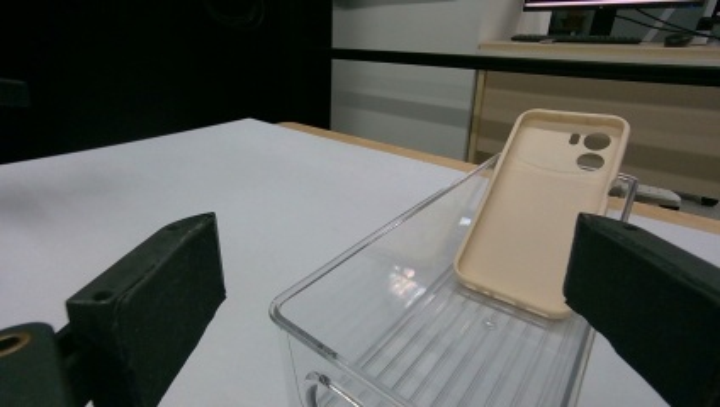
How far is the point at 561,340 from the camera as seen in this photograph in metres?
0.214

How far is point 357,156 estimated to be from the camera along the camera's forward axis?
528mm

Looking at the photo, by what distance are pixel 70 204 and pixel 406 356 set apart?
14.91 inches

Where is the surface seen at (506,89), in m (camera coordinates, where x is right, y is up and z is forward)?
(0.561, 0.433, 1.396)

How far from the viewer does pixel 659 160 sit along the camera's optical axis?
1.171 meters

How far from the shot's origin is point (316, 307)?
160 mm

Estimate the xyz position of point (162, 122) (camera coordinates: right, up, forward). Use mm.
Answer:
(-713, 290, 1331)

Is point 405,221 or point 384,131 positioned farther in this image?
point 384,131

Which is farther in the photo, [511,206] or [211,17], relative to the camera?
[211,17]

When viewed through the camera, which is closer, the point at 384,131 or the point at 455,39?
the point at 455,39

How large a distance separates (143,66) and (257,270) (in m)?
1.273

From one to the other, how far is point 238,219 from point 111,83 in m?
1.161

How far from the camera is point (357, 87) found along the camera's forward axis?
182.0cm

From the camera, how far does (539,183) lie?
278mm

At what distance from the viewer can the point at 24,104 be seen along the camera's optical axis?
1.188 feet

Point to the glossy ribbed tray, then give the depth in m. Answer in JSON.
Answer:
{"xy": [372, 253], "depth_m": 0.188}

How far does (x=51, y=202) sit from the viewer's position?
38.4cm

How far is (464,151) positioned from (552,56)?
481 mm
